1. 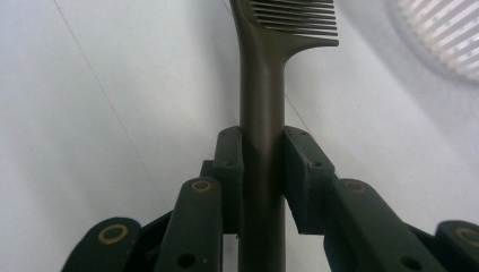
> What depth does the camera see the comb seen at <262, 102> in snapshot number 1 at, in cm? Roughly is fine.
9 centimetres
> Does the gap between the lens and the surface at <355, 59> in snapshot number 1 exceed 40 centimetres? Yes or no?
no
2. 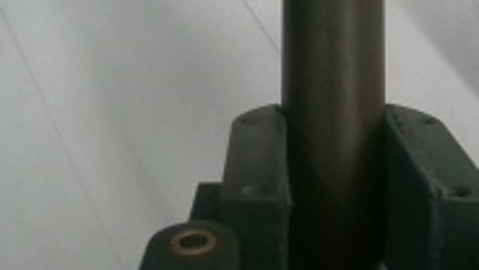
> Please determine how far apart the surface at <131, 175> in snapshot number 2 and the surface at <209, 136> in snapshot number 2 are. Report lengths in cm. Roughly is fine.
3 centimetres
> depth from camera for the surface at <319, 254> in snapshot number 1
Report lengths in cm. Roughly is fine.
13 centimetres
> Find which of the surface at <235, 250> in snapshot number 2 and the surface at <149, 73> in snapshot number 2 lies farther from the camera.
the surface at <149, 73> in snapshot number 2
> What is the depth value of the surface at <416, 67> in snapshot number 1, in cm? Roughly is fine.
15 centimetres
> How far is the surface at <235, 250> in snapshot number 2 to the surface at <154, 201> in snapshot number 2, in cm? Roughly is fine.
14 centimetres
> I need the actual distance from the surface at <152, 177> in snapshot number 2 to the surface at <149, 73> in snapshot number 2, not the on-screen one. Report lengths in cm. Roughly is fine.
4 centimetres
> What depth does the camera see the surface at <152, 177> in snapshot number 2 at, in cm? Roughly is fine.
21 centimetres
